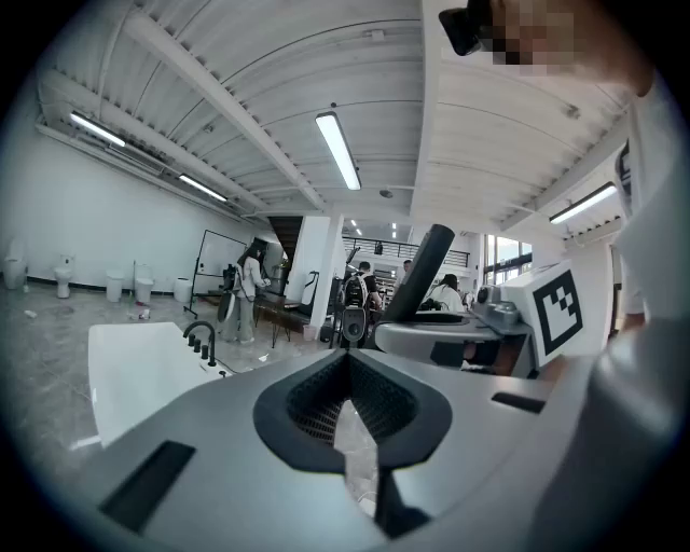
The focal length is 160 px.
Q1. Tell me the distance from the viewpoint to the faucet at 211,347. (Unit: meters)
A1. 0.773 meters

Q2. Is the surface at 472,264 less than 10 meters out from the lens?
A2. Yes

